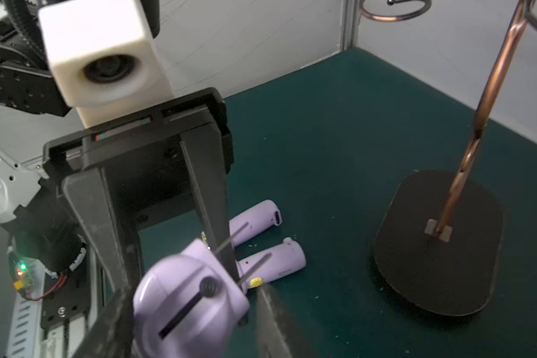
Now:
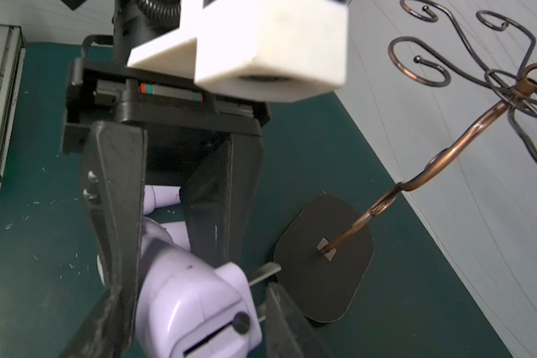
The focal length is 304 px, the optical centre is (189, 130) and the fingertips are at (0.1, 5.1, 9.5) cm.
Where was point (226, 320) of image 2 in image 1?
[194, 291]
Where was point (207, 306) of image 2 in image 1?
[166, 281]
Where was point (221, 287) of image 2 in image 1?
[180, 261]
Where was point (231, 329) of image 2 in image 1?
[203, 298]
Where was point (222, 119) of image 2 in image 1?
[170, 127]
